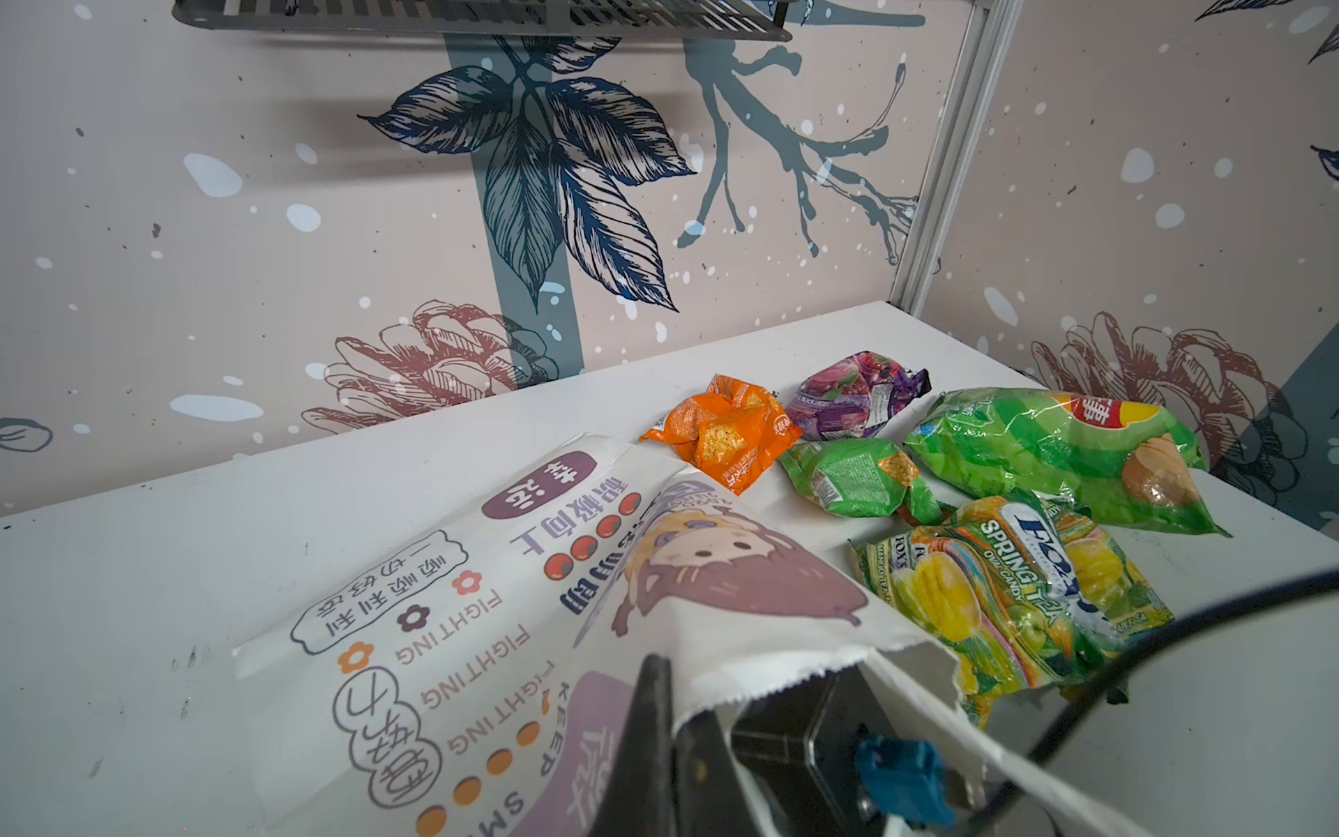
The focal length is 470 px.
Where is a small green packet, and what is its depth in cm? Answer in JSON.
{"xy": [858, 475], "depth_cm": 40.1}
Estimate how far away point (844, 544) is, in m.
0.40
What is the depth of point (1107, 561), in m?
0.32
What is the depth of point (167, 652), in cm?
32.2
